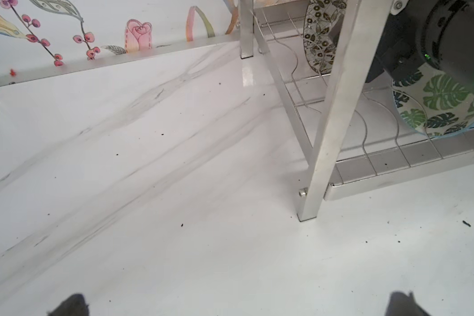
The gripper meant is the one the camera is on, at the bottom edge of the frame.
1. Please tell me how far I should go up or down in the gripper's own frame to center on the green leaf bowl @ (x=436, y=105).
Down: 4.2 centimetres.
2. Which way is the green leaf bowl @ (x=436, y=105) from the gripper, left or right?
Right.
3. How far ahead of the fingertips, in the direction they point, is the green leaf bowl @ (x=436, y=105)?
28.0 centimetres.
